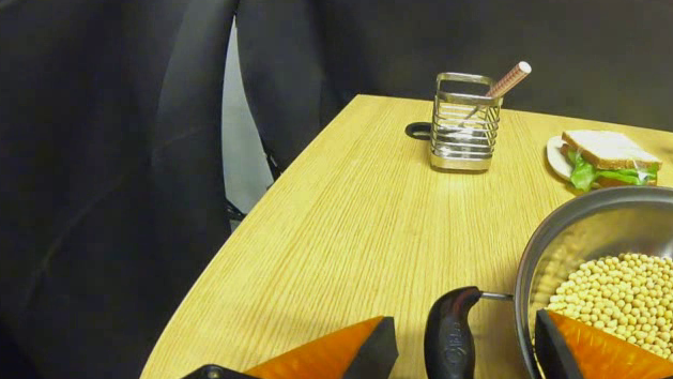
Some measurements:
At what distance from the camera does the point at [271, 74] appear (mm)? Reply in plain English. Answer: The z-distance from the camera to the point at [271, 74] is 710 millimetres.
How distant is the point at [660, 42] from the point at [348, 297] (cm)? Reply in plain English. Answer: The real-world distance between the point at [348, 297] and the point at [660, 42] is approximately 76.7 centimetres.
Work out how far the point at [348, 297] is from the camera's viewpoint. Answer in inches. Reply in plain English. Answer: The depth of the point at [348, 297] is 9.0 inches.
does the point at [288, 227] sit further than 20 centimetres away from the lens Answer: Yes.
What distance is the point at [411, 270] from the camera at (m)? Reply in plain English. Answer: The distance from the camera to the point at [411, 270] is 0.248 metres.
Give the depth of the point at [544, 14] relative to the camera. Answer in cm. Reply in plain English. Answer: Looking through the camera, the point at [544, 14] is about 48.1 centimetres away.
